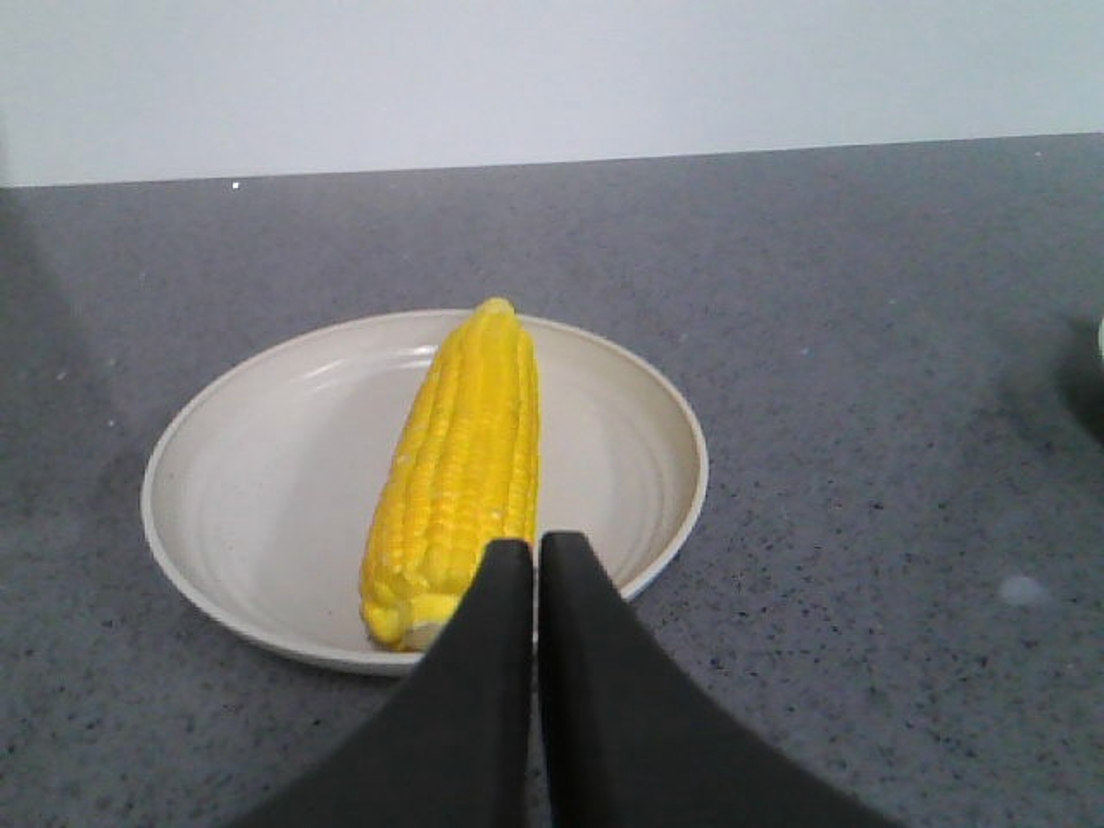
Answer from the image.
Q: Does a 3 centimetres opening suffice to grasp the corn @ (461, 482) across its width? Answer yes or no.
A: No.
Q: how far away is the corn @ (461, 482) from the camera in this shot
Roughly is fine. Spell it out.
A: Twenty-six centimetres.
